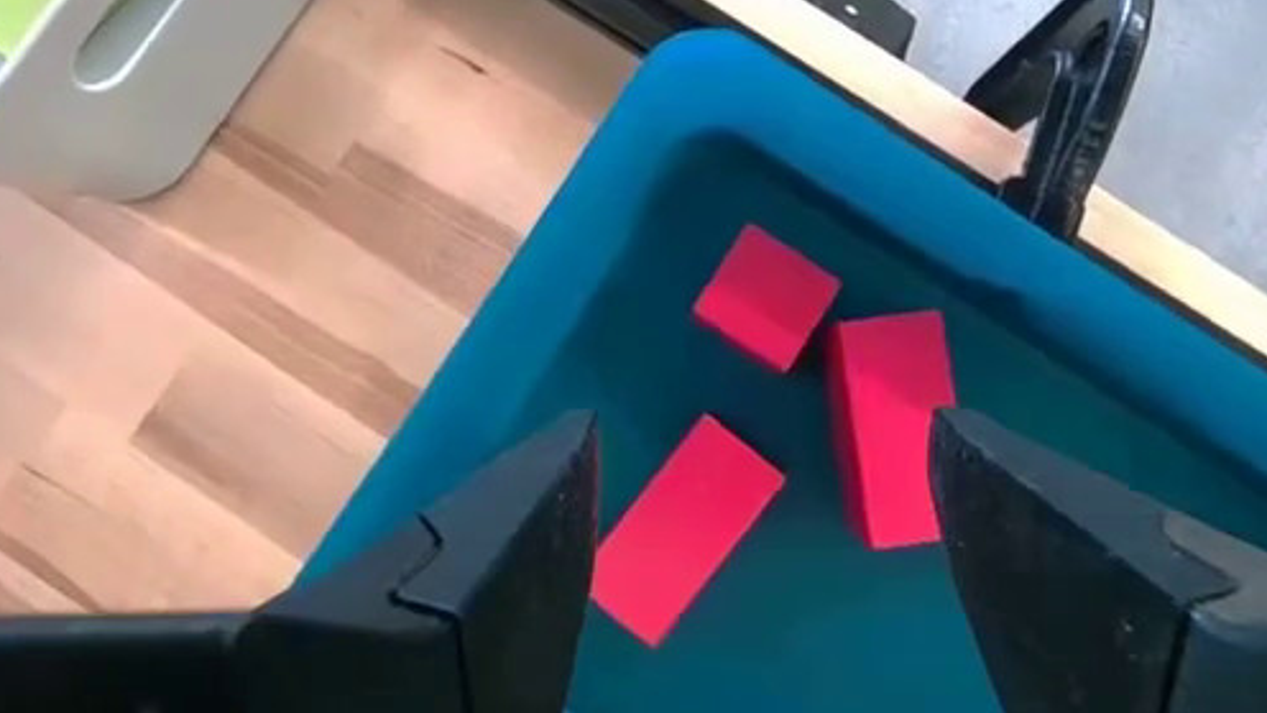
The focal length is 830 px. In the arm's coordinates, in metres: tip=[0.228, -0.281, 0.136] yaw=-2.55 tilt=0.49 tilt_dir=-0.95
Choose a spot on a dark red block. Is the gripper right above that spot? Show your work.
Dark red block: pixel (887, 351)
Going straight down, the gripper lands at: (737, 420)
Error right in the image ≈ 0.039 m
Error up in the image ≈ 0.019 m
Image right, in the arm's axes = (cos(yaw), sin(yaw)) = (cos(-2.55), sin(-2.55)) = (-0.830, -0.558)
Image up, in the arm's axes = (-sin(yaw), cos(yaw)) = (0.558, -0.830)
Move = error right * image right + error up * image up = 0.039 * (-0.830, -0.558) + 0.019 * (0.558, -0.830) = (-0.022, -0.038) m
Target = tip + move = (0.228, -0.281) + (-0.022, -0.038) = (0.206, -0.319) m
Distance to move = sqrt((-0.022)^2 + (-0.038)^2) = 0.044 m
Lined up (within 0.02 m)? 0.044 >= 0.02, so no
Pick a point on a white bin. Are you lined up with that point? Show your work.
White bin: pixel (98, 113)
Going straight down, the gripper lands at: (737, 420)
Error right in the image ≈ -0.165 m
Error up in the image ≈ 0.077 m
Image right, in the arm's axes = (cos(yaw), sin(yaw)) = (cos(-2.55), sin(-2.55)) = (-0.830, -0.558)
Image up, in the arm's axes = (-sin(yaw), cos(yaw)) = (0.558, -0.830)
Move = error right * image right + error up * image up = -0.165 * (-0.830, -0.558) + 0.077 * (0.558, -0.830) = (0.180, 0.028) m
Target = tip + move = (0.228, -0.281) + (0.180, 0.028) = (0.408, -0.253) m
Distance to move = sqrt(0.180^2 + 0.028^2) = 0.182 m
Lined up (within 0.02 m)? 0.182 >= 0.02, so no
